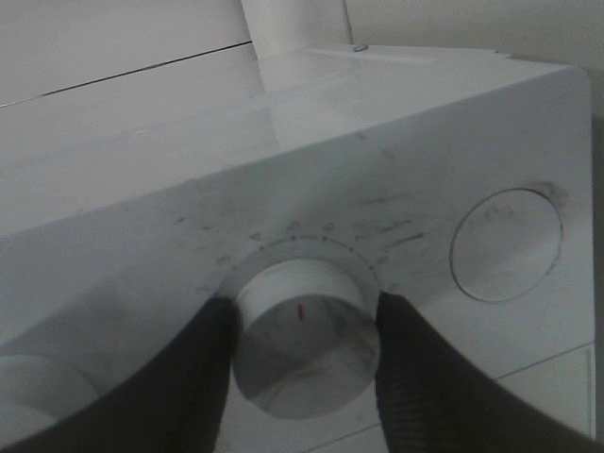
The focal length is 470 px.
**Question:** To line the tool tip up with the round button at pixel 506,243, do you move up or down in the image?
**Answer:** up

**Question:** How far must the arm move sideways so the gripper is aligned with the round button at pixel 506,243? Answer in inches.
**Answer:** 2.3 to the right

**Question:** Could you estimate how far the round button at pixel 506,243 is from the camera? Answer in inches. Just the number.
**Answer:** 5.4

